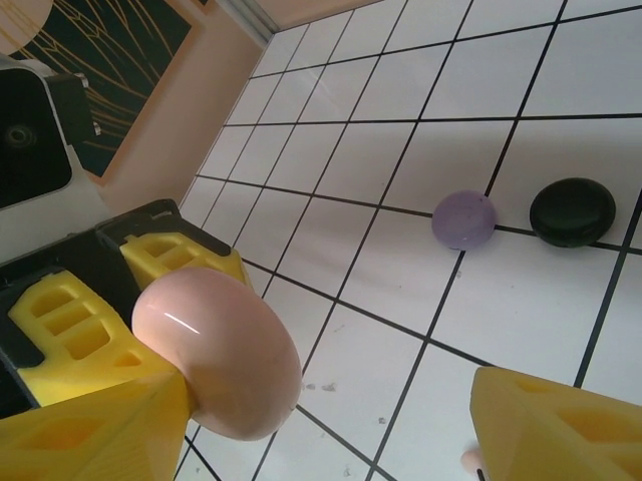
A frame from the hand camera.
Operator: If the robot shifts sideways to the camera's right, does it go away from or toward the lilac case at (464,219)?
Robot: toward
Operator: In standard image coordinates, is the x value of the lilac case at (464,219) less than half the image width?
Robot: no
